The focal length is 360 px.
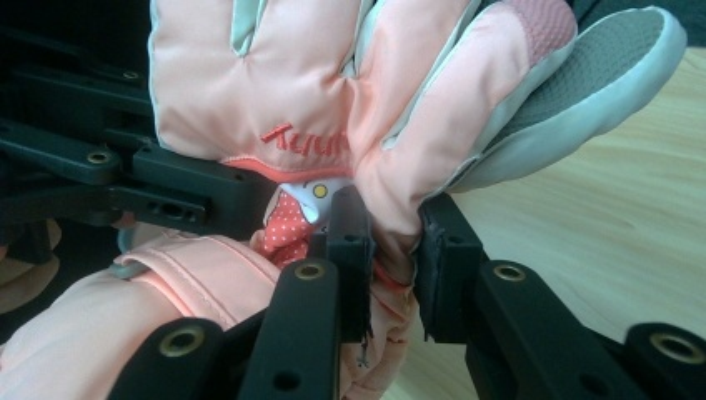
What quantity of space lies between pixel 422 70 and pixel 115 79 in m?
0.12

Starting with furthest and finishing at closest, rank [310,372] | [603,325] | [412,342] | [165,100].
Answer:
[412,342] → [603,325] → [165,100] → [310,372]

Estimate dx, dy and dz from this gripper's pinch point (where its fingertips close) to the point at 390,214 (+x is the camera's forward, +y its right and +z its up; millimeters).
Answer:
(-21, 1, 3)

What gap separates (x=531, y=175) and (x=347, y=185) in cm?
24.4

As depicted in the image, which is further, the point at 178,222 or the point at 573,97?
the point at 178,222

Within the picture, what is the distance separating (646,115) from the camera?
292 mm

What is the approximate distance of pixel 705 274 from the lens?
0.22 metres

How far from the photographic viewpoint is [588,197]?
0.27 meters

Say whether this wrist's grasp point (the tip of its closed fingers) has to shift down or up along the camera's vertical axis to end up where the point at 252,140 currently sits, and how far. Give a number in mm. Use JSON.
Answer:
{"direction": "up", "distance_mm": 23}

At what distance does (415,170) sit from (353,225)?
20 millimetres

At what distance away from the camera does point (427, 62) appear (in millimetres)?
83

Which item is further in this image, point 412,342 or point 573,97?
point 412,342

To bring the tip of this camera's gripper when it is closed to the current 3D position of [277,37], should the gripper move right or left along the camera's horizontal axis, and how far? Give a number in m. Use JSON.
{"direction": "left", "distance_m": 0.027}

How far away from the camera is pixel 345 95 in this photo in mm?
93

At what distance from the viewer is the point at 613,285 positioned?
233 mm

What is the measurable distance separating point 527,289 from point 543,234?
0.763 feet

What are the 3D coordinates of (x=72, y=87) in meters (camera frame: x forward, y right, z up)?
(0.123, -0.096, 0.038)

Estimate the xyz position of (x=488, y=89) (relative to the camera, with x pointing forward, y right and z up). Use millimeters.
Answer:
(76, 29, 23)

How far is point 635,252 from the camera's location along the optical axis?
0.783 ft

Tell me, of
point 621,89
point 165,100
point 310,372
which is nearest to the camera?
point 310,372

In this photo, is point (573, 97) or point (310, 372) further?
point (573, 97)

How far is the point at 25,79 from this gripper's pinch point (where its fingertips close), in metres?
0.13

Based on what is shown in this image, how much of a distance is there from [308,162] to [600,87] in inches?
2.85

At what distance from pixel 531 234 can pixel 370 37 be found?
0.24 m

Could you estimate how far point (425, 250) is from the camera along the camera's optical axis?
0.283ft

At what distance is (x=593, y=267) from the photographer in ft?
0.80

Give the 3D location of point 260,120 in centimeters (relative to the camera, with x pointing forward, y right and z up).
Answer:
(9.4, -2.4, 2.0)
